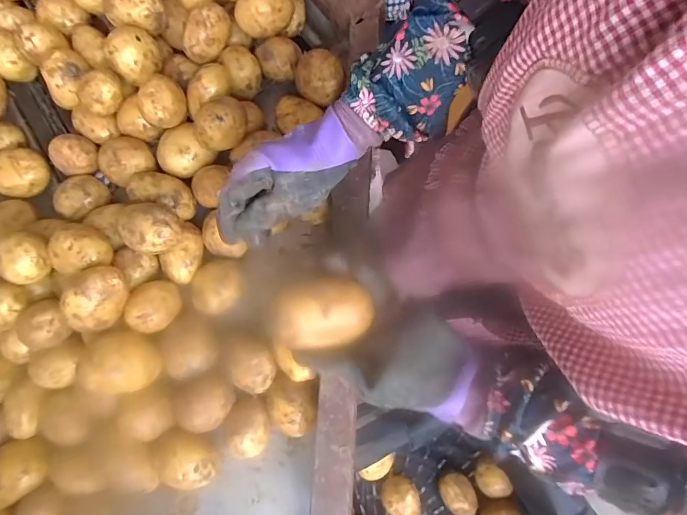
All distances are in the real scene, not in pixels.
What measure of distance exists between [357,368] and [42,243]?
36.8cm

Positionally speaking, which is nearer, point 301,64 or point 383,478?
point 301,64

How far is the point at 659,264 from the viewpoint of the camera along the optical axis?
150mm

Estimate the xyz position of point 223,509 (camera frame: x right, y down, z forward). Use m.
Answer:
(-0.125, 0.262, 0.424)

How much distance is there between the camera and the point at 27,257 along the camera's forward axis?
0.418 meters

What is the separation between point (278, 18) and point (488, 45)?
318 mm

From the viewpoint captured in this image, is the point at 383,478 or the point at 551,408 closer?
the point at 551,408

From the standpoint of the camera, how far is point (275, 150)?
1.065 feet

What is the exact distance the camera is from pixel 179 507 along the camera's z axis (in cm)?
42.6

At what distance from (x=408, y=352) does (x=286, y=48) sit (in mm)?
408

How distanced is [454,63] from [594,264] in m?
0.186

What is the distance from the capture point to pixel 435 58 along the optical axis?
292 mm

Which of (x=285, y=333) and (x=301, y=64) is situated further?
(x=301, y=64)

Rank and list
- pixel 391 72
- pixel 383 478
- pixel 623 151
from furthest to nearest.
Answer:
pixel 383 478 > pixel 391 72 > pixel 623 151

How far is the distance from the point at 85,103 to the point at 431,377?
0.491 meters

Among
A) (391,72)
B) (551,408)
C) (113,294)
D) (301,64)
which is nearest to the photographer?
(551,408)

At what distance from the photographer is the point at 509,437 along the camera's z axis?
27.4cm

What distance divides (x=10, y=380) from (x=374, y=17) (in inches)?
23.26

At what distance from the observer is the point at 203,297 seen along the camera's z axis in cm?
44.1

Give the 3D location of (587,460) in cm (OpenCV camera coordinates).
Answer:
(15.0, 12.5, 25.4)

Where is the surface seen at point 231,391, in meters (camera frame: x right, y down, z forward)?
(-0.116, 0.138, 0.421)

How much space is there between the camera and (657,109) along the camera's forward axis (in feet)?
0.462

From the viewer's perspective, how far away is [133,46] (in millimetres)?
463
